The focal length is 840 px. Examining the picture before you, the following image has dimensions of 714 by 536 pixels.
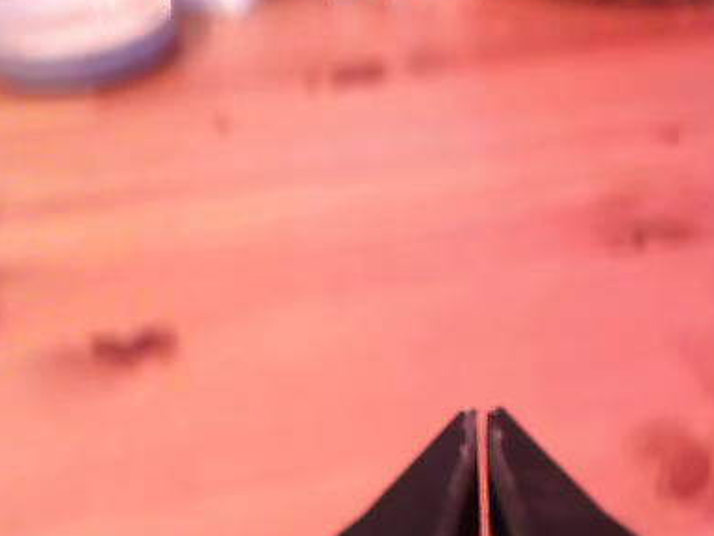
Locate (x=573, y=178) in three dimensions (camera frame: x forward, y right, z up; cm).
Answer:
(42.6, 11.3, 4.6)

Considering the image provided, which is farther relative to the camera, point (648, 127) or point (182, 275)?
point (648, 127)

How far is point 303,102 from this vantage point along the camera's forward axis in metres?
0.502

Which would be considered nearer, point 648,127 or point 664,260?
point 664,260

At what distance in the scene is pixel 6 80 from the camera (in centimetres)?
54.1

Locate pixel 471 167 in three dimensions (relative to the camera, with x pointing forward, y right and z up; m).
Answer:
(0.440, 0.061, 0.053)

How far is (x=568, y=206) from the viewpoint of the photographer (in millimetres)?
408

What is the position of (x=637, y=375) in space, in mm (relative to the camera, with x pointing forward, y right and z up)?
(324, 111, -43)

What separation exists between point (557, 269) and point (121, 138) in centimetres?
25.8

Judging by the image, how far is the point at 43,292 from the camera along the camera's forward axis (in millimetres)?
391

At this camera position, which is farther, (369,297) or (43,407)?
(369,297)

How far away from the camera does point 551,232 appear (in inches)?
15.52

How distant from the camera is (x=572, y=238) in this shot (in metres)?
0.391

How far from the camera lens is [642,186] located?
0.417 metres

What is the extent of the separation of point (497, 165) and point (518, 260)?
7.8cm

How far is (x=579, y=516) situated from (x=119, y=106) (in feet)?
1.524

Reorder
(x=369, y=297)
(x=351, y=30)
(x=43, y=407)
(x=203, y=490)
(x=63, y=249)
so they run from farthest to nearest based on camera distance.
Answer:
(x=351, y=30), (x=63, y=249), (x=369, y=297), (x=43, y=407), (x=203, y=490)

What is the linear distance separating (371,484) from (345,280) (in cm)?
10.9

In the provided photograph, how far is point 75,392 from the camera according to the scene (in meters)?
0.344

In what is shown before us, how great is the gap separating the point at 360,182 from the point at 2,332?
0.177 meters

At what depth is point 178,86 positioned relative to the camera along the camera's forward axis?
0.527 m

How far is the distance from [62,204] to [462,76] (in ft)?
0.787

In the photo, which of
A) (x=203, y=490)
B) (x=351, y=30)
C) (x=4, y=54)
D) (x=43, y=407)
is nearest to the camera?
(x=203, y=490)
